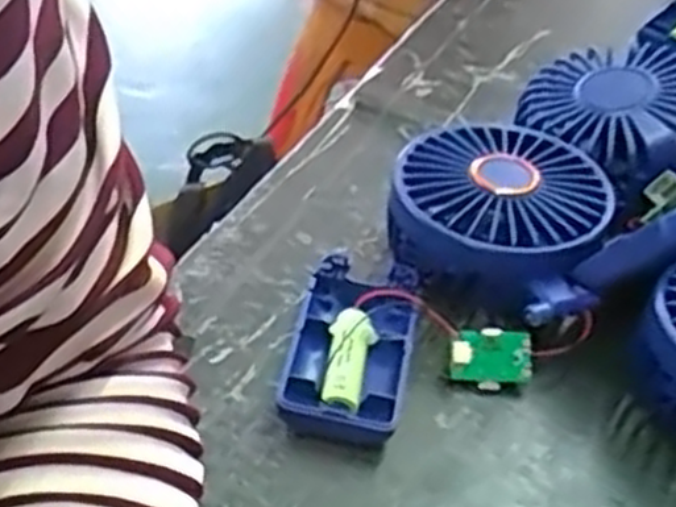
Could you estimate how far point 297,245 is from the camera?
451mm

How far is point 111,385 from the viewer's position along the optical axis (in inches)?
10.33

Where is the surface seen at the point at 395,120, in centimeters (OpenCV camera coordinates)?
(2.7, -6.8, 54.5)

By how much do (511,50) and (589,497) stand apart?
30.7 centimetres

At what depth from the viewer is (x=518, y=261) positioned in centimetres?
40.5

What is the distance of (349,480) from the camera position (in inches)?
13.94

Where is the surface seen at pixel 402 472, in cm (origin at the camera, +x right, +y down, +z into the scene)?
(2.2, 8.0, 35.8)

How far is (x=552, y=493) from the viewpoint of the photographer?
362 mm

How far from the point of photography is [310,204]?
478mm

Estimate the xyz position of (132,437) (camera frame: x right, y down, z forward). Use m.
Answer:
(-0.055, 0.049, 0.254)

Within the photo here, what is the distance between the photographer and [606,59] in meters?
0.487

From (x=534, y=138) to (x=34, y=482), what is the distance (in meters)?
0.290

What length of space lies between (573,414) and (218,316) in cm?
14.6

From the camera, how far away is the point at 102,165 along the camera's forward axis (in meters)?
0.236

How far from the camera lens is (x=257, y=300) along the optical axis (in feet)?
1.383
